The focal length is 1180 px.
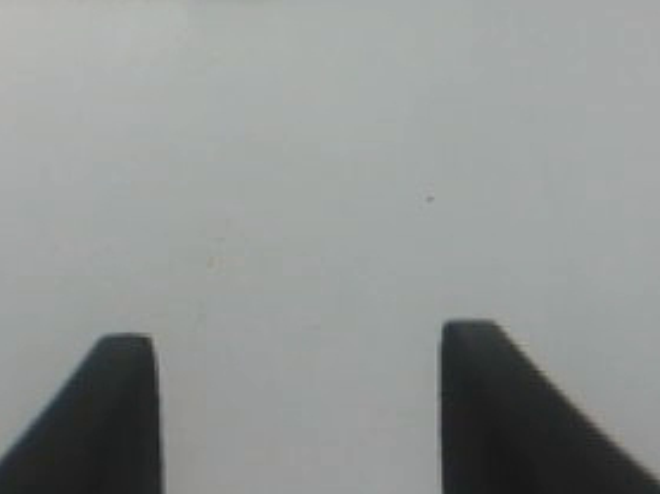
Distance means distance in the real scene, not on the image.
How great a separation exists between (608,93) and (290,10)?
14.1 cm

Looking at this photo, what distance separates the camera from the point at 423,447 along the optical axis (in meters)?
0.393

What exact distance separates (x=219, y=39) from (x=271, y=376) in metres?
0.167

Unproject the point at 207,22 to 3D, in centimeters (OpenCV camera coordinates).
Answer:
(-5.4, -9.8, 51.3)

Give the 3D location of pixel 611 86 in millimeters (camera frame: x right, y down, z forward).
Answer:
(114, -65, 484)

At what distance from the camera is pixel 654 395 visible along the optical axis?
403 mm

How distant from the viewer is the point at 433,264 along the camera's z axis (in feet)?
1.425

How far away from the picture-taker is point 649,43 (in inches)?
19.59

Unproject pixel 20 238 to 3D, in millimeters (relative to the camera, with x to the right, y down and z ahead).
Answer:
(-116, -3, 445)

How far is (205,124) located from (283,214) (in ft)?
0.188

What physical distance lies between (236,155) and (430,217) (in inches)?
3.19

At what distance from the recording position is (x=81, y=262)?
0.438 metres

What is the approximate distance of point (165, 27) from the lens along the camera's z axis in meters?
0.513

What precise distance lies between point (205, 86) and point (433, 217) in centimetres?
11.4

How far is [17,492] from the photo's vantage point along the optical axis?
0.092 m

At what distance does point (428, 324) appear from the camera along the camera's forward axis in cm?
42.0

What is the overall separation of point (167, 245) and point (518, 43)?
6.86 inches

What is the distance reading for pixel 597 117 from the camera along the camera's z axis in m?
0.474
